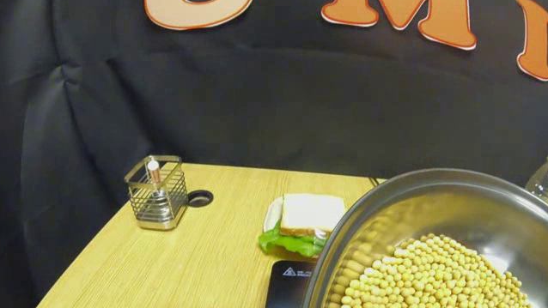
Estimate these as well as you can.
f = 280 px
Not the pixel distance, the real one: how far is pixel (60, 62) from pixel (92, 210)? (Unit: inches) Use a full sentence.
The distance from pixel (60, 62) to pixel (92, 210) is 19.1 inches.
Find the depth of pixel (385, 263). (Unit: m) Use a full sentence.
The estimated depth of pixel (385, 263) from the camera is 0.170 meters.
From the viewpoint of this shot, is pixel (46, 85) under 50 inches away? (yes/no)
Yes
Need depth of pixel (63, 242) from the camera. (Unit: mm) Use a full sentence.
In this image, the depth of pixel (63, 242) is roughly 528 millimeters.
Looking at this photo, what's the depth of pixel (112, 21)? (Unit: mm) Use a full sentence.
Looking through the camera, pixel (112, 21) is about 534 millimeters away.
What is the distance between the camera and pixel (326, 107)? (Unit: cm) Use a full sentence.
Pixel (326, 107) lies at roughly 58.3 centimeters from the camera.
